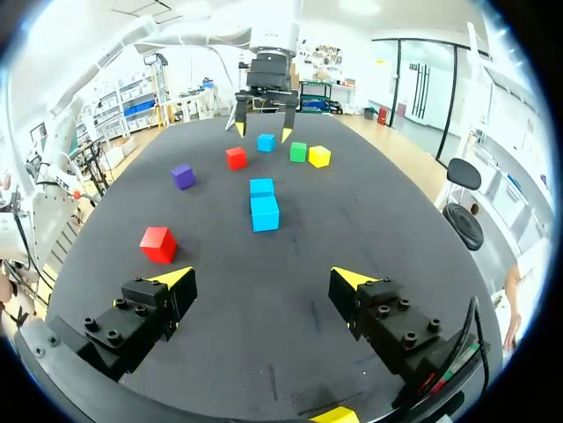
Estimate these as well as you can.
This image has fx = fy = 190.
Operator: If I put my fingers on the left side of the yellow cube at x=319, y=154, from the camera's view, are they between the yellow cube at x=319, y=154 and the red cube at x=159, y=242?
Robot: yes
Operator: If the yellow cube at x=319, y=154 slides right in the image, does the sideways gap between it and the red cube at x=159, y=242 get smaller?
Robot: no
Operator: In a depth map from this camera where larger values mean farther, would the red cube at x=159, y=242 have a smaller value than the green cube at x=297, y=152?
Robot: yes
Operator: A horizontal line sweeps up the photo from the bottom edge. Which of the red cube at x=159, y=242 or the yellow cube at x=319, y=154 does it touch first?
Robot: the red cube
